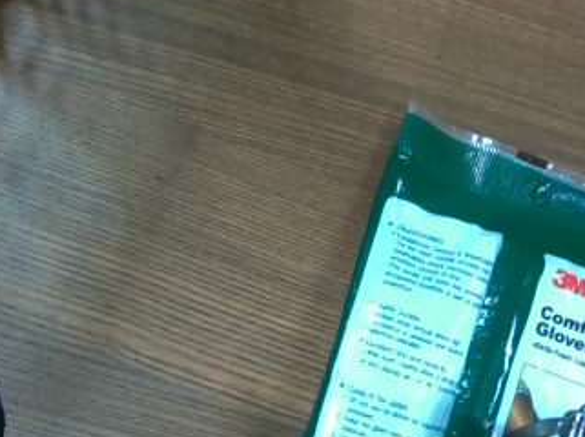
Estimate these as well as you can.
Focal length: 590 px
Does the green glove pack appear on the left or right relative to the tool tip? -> right
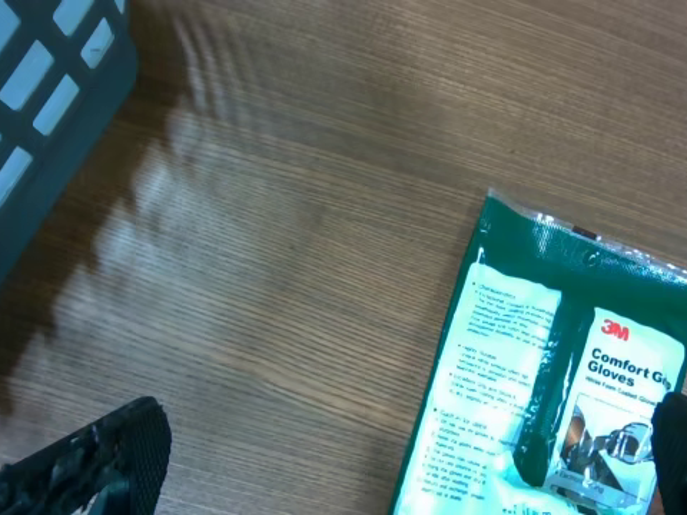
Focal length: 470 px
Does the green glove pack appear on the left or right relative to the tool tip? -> right
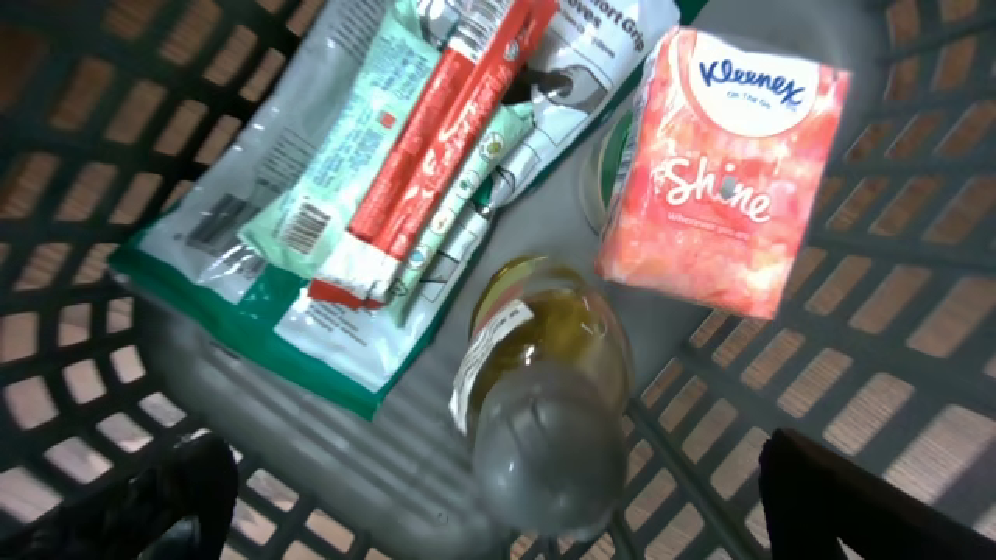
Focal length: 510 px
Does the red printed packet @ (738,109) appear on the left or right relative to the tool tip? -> right
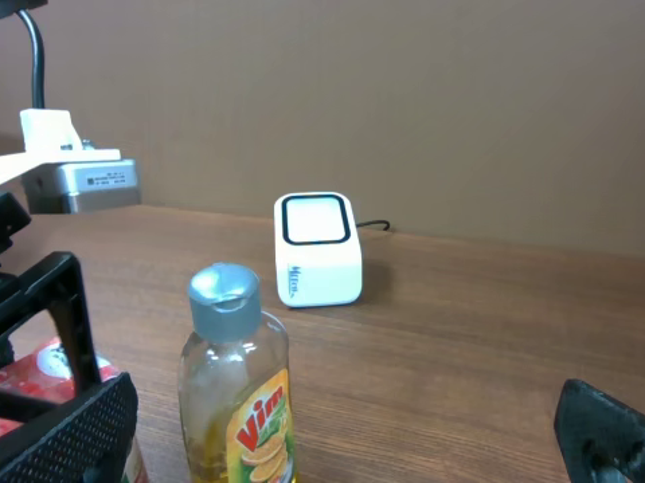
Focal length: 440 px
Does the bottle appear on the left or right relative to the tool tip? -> left
